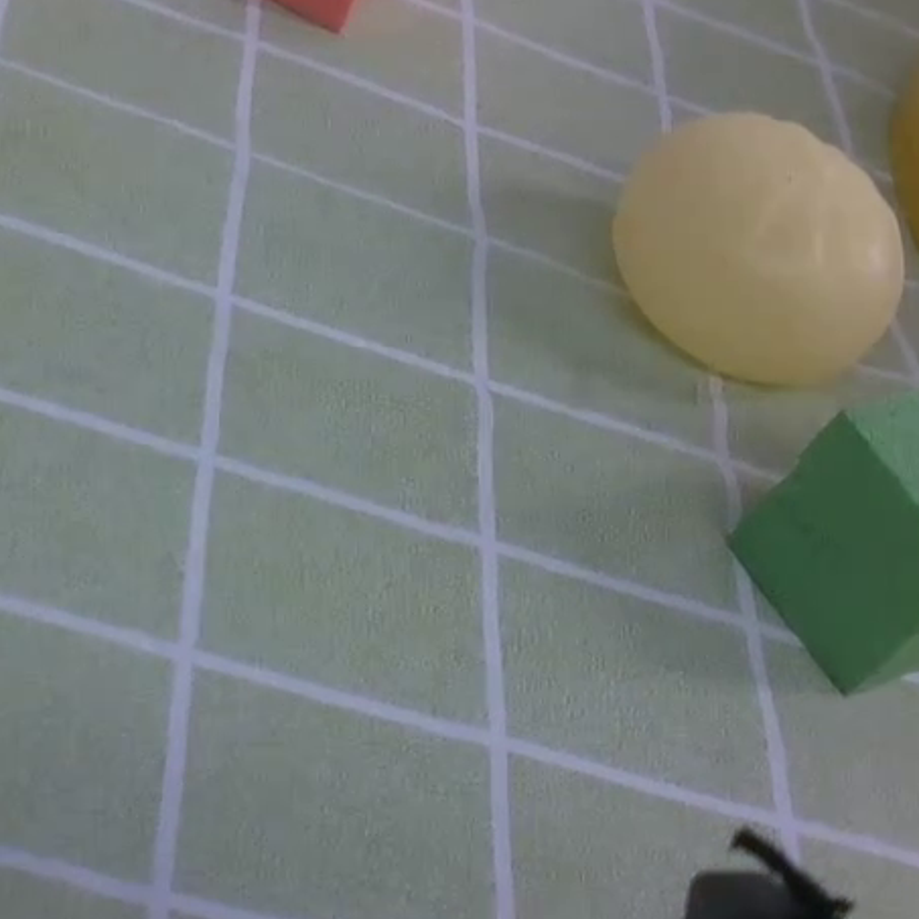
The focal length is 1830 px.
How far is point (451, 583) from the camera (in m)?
0.282
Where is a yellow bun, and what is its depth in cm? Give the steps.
Position in the image: (751, 224)
Edges: (633, 169), (884, 330)
Size in the image = √((884 - 633)² + (330 - 169)²) = 298 px
Physical size ≈ 5.4 cm
Distance from the camera = focal length · physical size / size in the image = 1830 · 5.4 / 298 = 33.2 cm
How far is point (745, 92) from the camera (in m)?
0.428
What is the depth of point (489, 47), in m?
0.395
